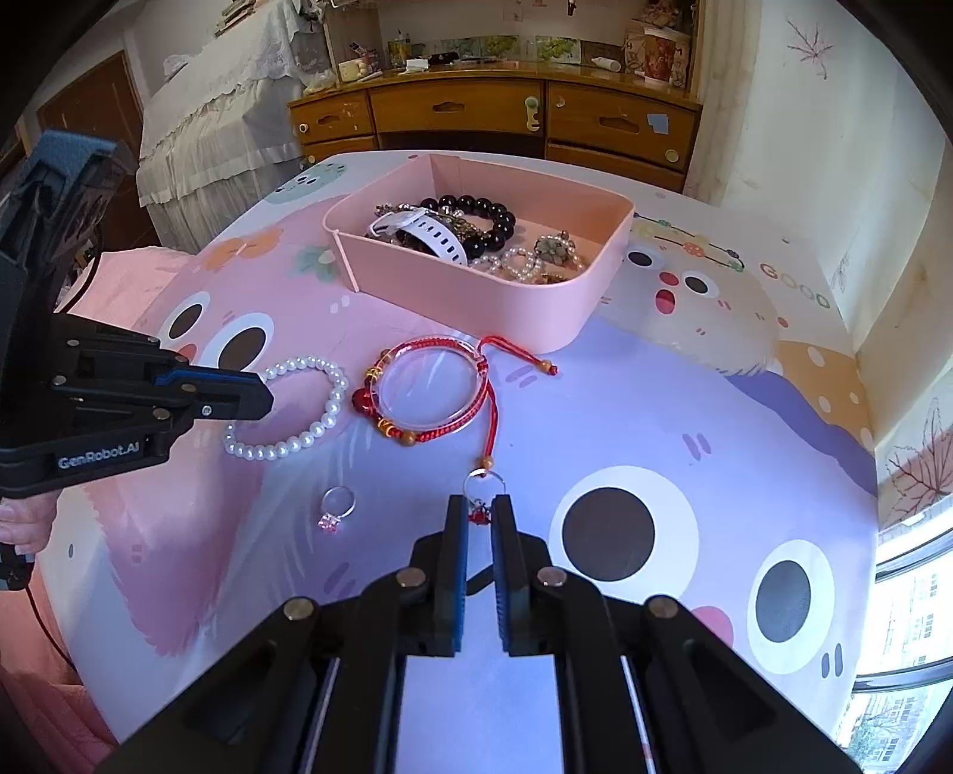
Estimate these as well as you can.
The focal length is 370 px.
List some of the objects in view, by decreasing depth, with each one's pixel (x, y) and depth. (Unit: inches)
black bead bracelet: [494, 240]; 8.9 in
white pearl bracelet: [532, 266]; 8.6 in
pink plastic box: [541, 319]; 6.5 in
white watch: [417, 222]; 6.5 in
white pearl bracelet: [306, 439]; 6.5 in

